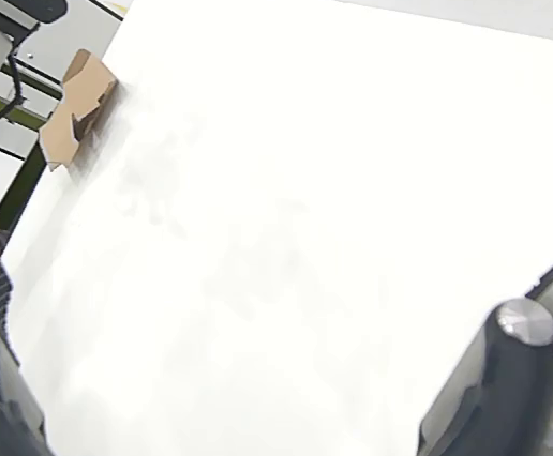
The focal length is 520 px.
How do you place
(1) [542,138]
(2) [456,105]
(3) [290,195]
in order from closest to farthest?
(1) [542,138], (2) [456,105], (3) [290,195]

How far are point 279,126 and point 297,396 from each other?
0.203 meters

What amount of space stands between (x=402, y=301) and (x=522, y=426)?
226 mm

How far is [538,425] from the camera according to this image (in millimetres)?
67

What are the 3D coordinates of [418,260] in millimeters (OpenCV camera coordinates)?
(77, 16, 286)

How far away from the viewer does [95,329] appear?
21.12 inches

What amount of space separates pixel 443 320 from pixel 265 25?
32.2cm

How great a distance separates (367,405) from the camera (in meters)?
0.288

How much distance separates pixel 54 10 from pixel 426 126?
295 mm

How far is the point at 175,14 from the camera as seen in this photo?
2.025 feet

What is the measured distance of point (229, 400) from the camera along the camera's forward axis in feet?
1.207

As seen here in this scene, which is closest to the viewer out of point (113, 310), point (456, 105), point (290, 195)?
point (456, 105)

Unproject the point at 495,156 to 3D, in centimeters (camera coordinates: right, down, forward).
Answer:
(11.5, -3.9, 26.6)

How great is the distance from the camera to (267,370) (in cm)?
34.8

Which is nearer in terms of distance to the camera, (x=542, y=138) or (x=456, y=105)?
(x=542, y=138)

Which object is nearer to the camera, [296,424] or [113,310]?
[296,424]

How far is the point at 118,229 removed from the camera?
1.836 feet

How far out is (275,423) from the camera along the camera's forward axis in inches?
13.06

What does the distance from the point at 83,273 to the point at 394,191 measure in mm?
417

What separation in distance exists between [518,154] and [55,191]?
2.152ft

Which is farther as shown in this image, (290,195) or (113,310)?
(113,310)

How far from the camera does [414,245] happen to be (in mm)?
291

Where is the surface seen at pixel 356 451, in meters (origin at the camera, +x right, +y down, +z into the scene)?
(0.042, 0.117, 0.285)
